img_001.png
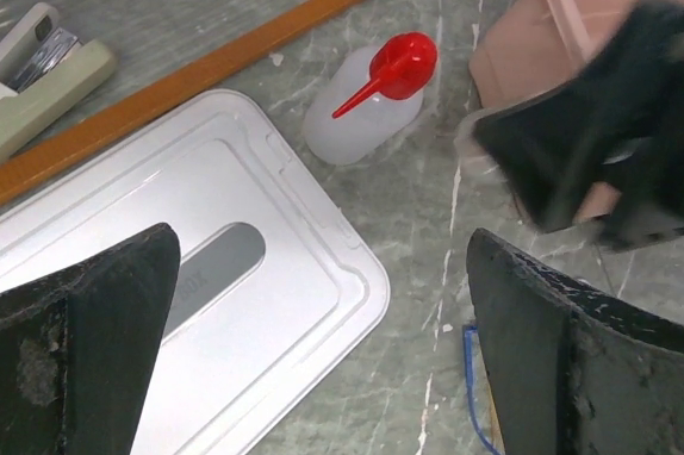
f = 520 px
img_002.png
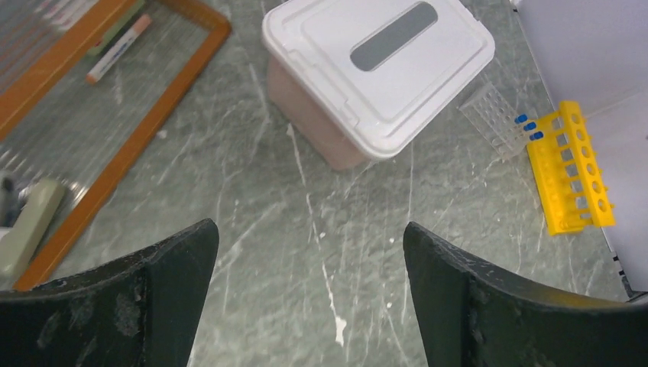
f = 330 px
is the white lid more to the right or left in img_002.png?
right

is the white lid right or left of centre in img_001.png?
left

